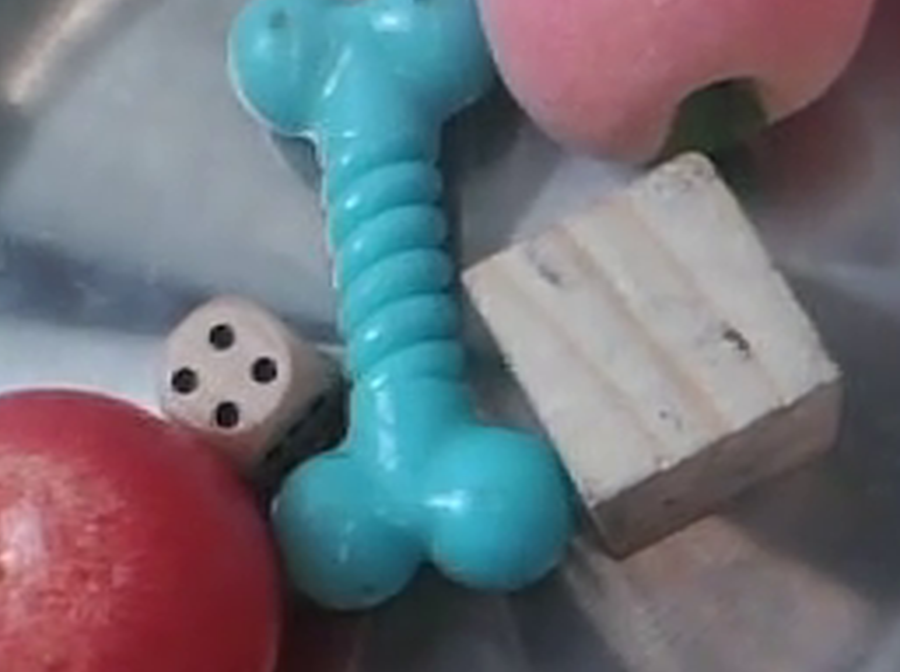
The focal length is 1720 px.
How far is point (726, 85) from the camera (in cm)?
31.9
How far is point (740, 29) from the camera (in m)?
0.306
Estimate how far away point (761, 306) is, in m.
0.297
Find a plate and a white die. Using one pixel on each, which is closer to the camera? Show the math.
Plate: at (61, 152), depth ≈ 38.6 cm
White die: at (239, 365), depth ≈ 33.1 cm
Comparison: 33.1 < 38.6
Answer: white die
